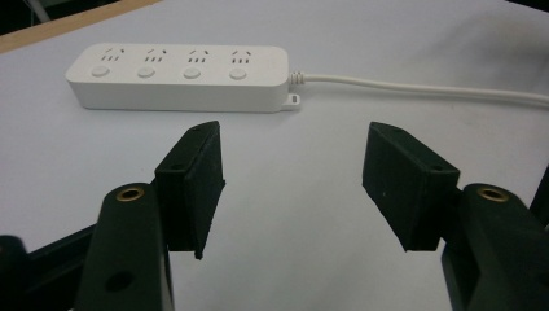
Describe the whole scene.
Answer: A white power strip with four outlets and buttons lies on a white surface, its white cord running off to the right. Two black gripper jaws are open in the foreground with nothing between them. A light brown edge shows at the top left.
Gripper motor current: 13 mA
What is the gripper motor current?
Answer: 13 mA
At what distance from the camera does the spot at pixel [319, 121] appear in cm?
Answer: About 26.0 cm
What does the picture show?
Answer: A white power strip with a cord lies on a white surface in front of two black gripper jaws.
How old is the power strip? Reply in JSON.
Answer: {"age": null, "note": "can't tell from the photo"}
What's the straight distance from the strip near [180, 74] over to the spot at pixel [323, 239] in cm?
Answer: About 18.7 cm
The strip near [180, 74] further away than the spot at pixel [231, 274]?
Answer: Yes
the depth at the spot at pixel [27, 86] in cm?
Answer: About 29.0 cm
